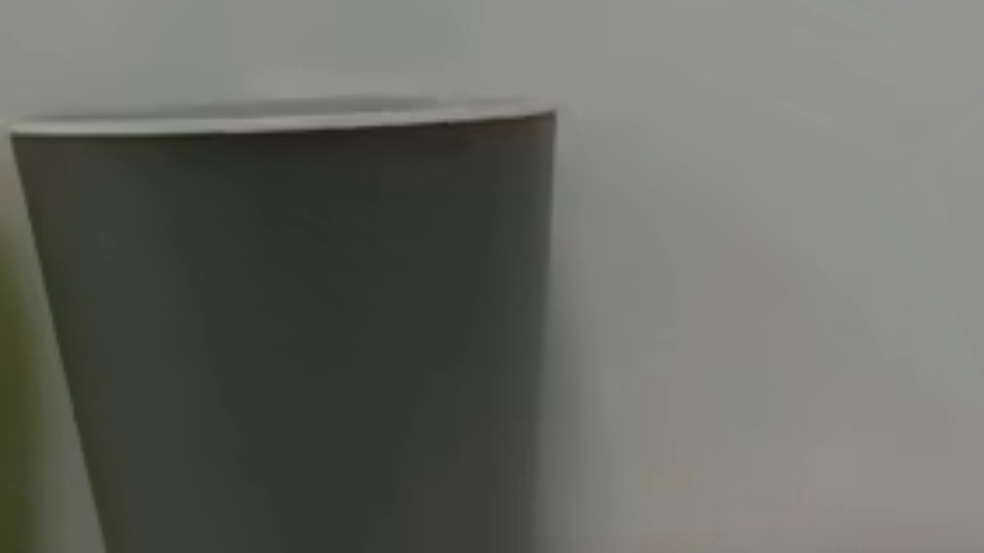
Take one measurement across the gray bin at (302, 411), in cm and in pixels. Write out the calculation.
Physical span ≈ 16.4 cm
Opposite edges: (82, 439), (534, 422)
Apparent span = √((534 - 82)² + (439 - 422)²) = 452 px
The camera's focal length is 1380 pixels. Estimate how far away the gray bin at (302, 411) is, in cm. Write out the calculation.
Distance from the camera = focal length × physical span / apparent span = 1380 × 16.4 / 452 = 50.1 cm
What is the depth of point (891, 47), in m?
0.608
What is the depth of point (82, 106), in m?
0.609
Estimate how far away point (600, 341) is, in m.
0.646
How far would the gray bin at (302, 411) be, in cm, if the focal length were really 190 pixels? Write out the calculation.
Distance from the camera = focal length × physical span / apparent span = 190 × 16.4 / 452 = 6.9 cm
